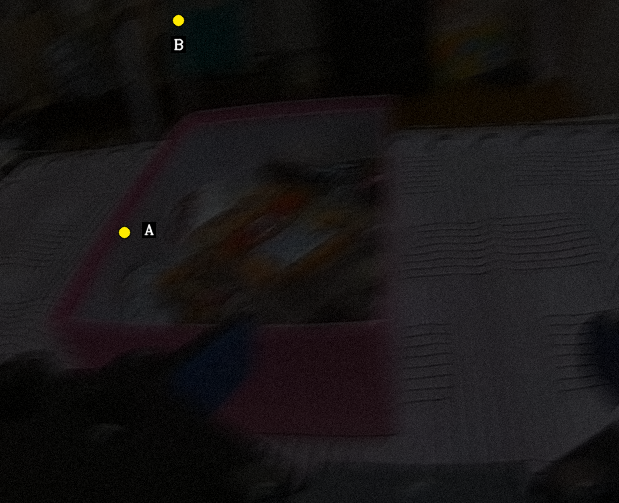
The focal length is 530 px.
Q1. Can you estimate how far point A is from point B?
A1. Approximately 109.3 centimetres

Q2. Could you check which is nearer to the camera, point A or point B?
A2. Point A

